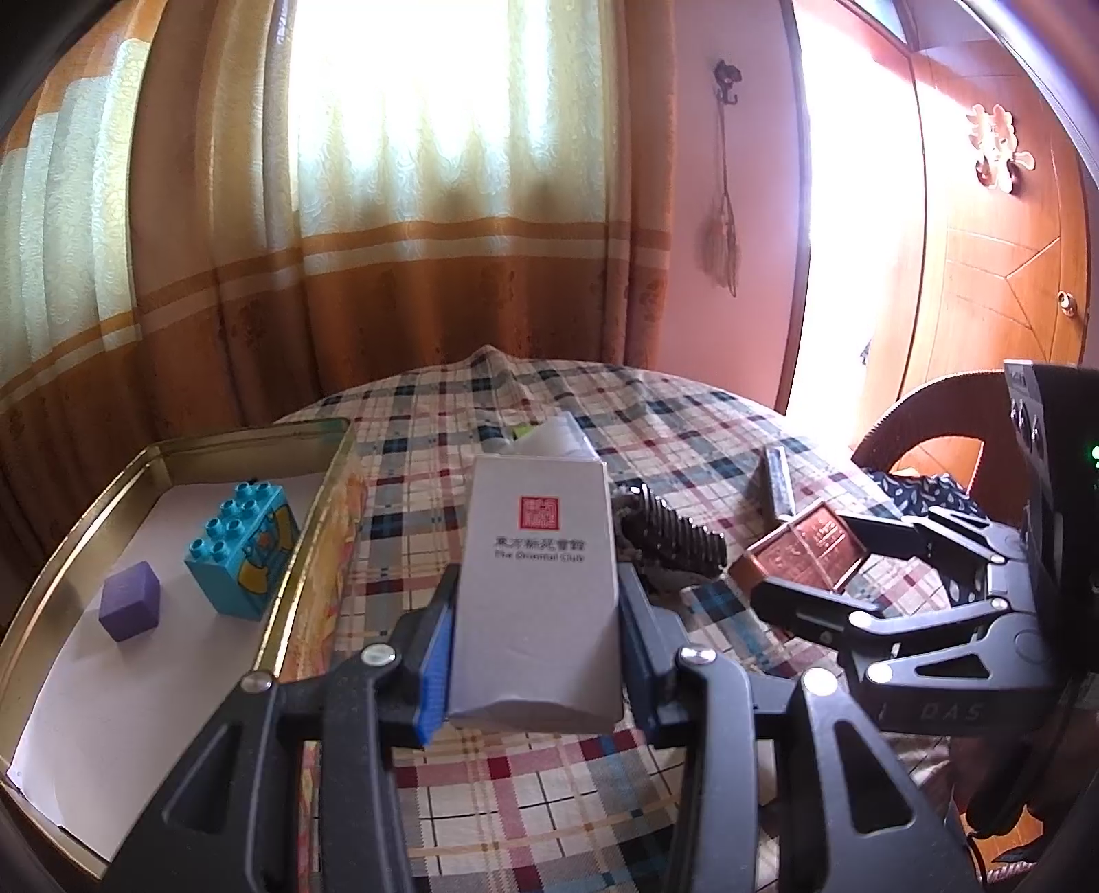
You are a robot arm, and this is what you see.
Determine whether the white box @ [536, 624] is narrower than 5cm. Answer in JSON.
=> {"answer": true}
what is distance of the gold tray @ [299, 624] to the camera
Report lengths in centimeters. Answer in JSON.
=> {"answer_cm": 13.3}
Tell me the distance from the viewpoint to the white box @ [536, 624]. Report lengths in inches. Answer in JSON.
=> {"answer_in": 3.7}
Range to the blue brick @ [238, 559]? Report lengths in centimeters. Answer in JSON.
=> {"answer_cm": 15.3}
